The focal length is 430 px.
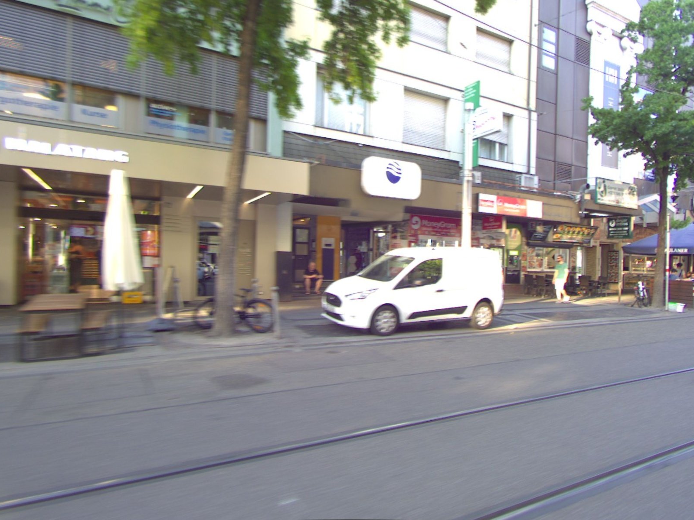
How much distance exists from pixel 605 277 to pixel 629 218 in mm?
3141

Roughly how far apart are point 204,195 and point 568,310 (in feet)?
37.0

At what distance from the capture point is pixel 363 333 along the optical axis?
8568mm

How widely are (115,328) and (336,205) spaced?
8255 mm

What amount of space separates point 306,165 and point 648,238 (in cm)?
1654

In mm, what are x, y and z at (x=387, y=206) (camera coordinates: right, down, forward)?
(1193, -1537, 12689)

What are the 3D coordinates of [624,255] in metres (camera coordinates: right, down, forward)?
(14.38, -0.23, 21.87)

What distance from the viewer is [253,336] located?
8.16 meters

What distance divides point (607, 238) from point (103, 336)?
22398 mm

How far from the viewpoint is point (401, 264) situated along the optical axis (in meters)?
10.8

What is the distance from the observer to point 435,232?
16.1 meters

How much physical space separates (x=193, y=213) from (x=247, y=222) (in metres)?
1.51

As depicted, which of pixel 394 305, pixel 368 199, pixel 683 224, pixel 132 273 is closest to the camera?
pixel 132 273

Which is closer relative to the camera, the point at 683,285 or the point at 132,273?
the point at 132,273

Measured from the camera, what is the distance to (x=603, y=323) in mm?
10863

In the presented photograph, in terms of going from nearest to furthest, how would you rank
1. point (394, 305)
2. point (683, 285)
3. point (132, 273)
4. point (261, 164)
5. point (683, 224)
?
1. point (132, 273)
2. point (394, 305)
3. point (261, 164)
4. point (683, 285)
5. point (683, 224)

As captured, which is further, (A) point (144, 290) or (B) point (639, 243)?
(B) point (639, 243)

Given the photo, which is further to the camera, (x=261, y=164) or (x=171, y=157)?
(x=261, y=164)

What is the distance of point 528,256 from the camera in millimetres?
18542

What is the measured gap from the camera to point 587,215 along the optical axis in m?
20.1

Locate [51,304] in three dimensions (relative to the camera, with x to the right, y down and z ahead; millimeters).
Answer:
(-4266, 619, 6253)

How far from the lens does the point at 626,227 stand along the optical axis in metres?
18.1

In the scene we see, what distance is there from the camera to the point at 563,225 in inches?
740
